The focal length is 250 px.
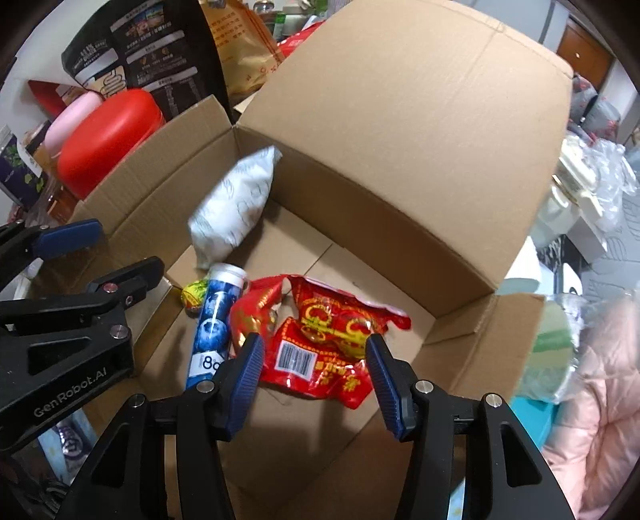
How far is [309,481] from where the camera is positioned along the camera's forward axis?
15.0cm

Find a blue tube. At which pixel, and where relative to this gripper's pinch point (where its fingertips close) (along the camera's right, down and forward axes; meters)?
(216, 324), offset (-0.075, 0.002, 0.042)

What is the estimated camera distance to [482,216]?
0.392 ft

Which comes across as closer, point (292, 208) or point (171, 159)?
point (171, 159)

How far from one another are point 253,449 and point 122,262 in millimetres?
189

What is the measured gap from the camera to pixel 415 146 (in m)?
0.129

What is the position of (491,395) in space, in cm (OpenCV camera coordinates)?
(6.3, 4.3, 6.3)

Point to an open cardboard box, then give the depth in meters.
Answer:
[400,168], 0.134 meters

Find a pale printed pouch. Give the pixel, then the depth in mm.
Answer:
(236, 204), 171 mm

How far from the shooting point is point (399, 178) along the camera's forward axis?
0.443 feet

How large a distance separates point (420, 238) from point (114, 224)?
0.708 ft

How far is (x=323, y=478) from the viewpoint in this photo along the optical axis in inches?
5.59

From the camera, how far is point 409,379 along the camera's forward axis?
3.20 inches

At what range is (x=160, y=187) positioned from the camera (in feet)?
0.513

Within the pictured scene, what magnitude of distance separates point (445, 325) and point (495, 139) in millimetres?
142

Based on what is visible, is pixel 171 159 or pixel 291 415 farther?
pixel 291 415

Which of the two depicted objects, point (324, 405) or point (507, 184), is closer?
point (507, 184)

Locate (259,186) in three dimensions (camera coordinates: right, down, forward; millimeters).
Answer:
(-41, -64, 170)

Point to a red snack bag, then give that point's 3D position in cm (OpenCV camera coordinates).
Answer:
(320, 340), at (0.4, 4.7, 16.8)

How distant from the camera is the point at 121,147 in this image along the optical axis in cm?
11.1

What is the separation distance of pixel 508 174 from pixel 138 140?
0.810 ft

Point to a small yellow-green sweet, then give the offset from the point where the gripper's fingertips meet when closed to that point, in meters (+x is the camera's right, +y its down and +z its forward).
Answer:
(195, 296), offset (-0.099, -0.018, 0.055)
